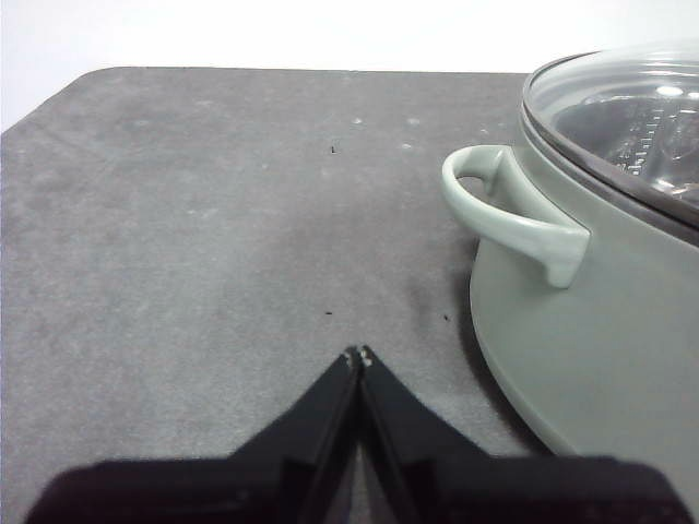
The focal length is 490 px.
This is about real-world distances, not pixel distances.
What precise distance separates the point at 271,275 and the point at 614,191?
0.746 feet

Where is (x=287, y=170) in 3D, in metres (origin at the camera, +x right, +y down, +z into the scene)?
(-0.065, -0.086, 0.462)

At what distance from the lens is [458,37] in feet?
2.328

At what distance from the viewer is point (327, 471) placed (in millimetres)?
83

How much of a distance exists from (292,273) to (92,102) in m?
0.426

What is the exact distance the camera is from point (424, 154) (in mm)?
499

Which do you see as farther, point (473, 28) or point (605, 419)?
point (473, 28)

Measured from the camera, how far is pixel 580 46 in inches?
28.31

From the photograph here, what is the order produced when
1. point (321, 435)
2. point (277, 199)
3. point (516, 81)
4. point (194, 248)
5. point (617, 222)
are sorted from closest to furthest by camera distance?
point (321, 435) < point (617, 222) < point (194, 248) < point (277, 199) < point (516, 81)

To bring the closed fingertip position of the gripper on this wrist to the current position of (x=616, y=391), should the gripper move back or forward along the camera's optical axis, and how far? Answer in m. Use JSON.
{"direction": "forward", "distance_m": 0.039}

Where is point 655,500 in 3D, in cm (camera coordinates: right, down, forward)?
(3.1, 2.5, 5.2)

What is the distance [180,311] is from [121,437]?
8.7 centimetres

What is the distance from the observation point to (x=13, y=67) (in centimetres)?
70.2

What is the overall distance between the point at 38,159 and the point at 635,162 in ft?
1.620

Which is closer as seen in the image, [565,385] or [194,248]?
[565,385]

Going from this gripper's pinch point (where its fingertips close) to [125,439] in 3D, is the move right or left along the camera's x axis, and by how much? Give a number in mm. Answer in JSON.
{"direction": "left", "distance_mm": 108}

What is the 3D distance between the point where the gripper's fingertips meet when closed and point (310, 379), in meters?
0.138

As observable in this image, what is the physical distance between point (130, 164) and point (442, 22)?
1.549 ft

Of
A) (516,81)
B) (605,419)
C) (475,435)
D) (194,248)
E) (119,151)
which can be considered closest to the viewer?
(605,419)

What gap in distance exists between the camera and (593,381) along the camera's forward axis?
0.179m

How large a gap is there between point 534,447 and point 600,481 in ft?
0.659

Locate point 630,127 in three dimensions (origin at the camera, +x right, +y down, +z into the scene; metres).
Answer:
(0.152, -0.076, 0.279)

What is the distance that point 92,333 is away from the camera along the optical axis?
0.287m

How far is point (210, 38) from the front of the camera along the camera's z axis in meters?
0.698

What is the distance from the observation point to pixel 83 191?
420 millimetres

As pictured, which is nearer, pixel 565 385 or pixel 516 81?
pixel 565 385

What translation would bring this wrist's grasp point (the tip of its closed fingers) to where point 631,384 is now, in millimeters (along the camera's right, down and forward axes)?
(91, 14, 33)
